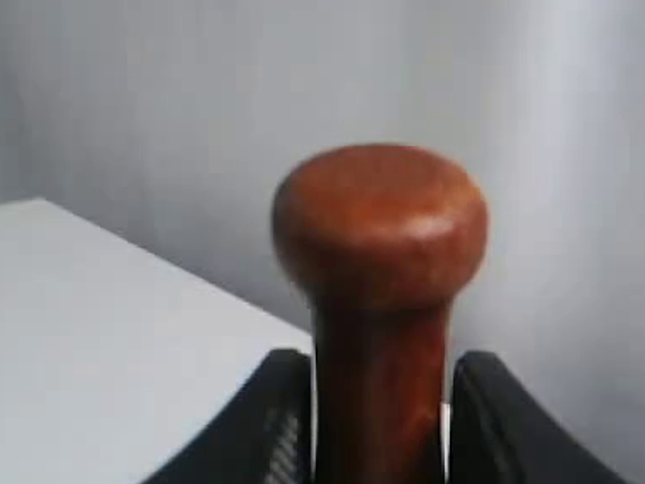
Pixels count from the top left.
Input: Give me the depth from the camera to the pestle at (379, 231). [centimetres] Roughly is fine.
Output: 9
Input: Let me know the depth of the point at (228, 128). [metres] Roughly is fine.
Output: 0.70
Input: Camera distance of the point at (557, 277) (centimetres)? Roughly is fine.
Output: 56
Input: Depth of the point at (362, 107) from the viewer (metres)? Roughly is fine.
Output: 0.61
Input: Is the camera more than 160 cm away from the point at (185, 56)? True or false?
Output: false
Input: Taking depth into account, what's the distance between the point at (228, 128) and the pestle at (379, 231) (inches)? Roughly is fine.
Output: 24
